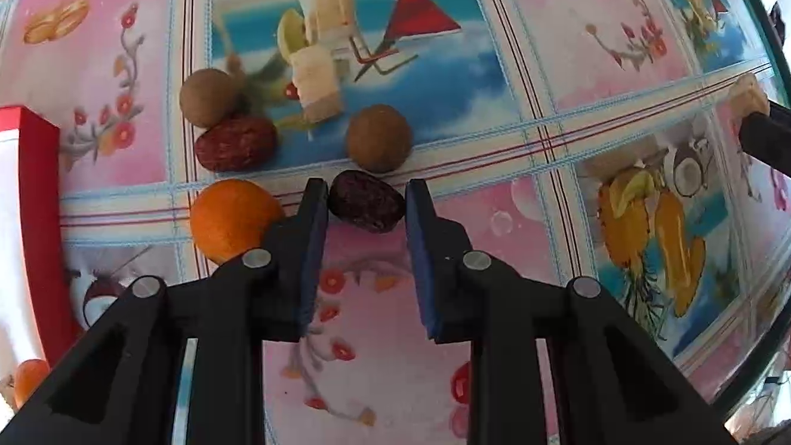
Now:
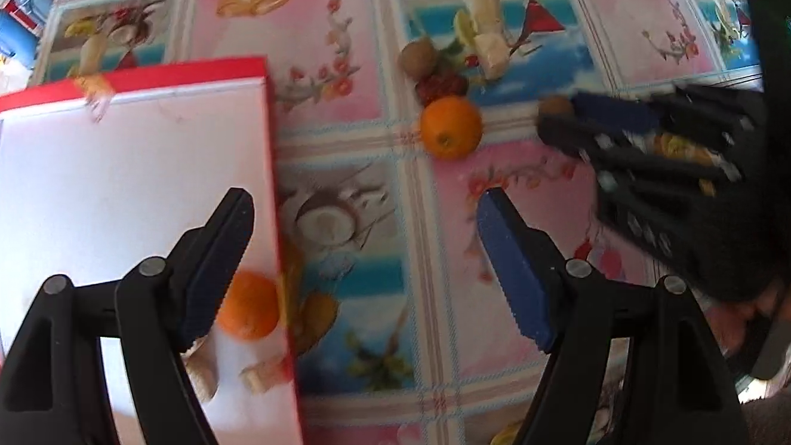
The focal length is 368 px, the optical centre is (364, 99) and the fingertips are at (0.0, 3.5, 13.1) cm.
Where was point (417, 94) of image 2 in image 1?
[197, 152]
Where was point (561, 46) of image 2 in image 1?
[451, 56]
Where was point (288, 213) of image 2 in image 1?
[76, 297]
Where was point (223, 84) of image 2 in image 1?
out of view
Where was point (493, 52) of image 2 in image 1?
[310, 81]
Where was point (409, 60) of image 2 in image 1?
[187, 100]
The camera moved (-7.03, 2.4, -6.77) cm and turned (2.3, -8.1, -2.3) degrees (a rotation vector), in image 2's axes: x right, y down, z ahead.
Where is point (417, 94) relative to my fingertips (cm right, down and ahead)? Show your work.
Match in image 1: (197, 152)
Lens distortion: small
Corrected for the turn = (197, 152) rotated by (-2.3, 8.1, 2.3) degrees = (253, 159)
Disparity in x = 253 - 417 = -164 px
Pixels from centre = 253 - 364 = -111 px
Depth = (focal length * move right - pixels from centre * move ahead) / disparity = (368 * (-7.03) - (-111) * (-6.77)) / (-164) = (-2587.04 - 751.47) / (-164) = -3338.51 / (-164) = 20.4 cm
Right of the camera = (x - centre x) * depth / focal length = (417 - 364) * 20.4 / 368 = 2.9 cm
Down from the camera = (y - centre y) * depth / focal length = (94 - 99) * 20.4 / 368 = -0.3 cm
From the fingertips = (right, down, depth) - fingertips = (2.9, -0.3, 20.4) - (0.0, 3.5, 13.1) = (2.9, -3.8, 7.3) cm
If I closed now, would that point be between the fingertips? no
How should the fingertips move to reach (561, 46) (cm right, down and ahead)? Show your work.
Match in image 1: (451, 56)
Lens distortion: too large to triangulate
Estimated depth ≈ 21.3 cm
Right of the camera ≈ 12.8 cm
Down from the camera ≈ -3.4 cm
From the fingertips = (right, down, depth) - fingertips = (12.8, -3.4, 21.3) - (0.0, 3.5, 13.1) = (12.8, -6.9, 8.2) cm
If I closed now, would that point be between the fingertips? no
